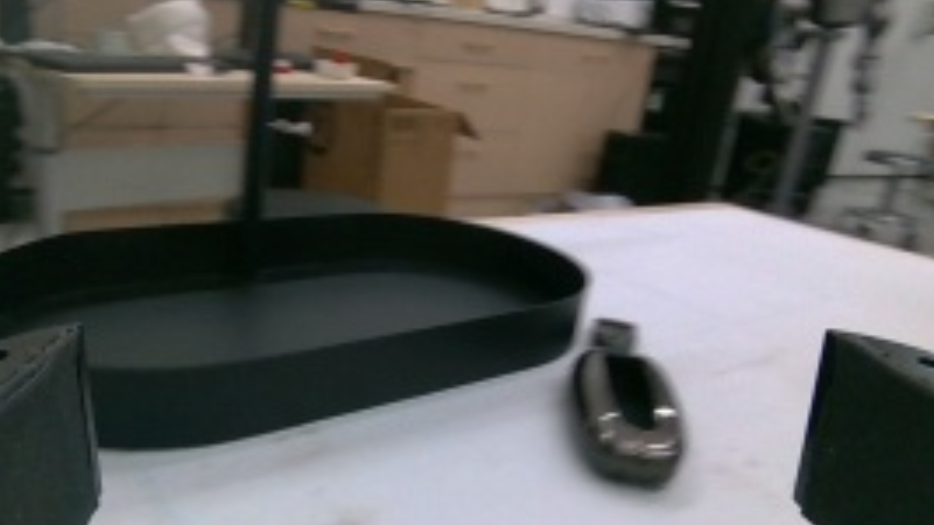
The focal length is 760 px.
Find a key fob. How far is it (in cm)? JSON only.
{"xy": [624, 407], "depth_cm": 27.9}
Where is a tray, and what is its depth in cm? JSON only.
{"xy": [267, 320], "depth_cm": 36.4}
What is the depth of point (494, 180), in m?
3.255
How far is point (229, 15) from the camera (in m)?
2.368
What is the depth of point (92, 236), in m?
0.361
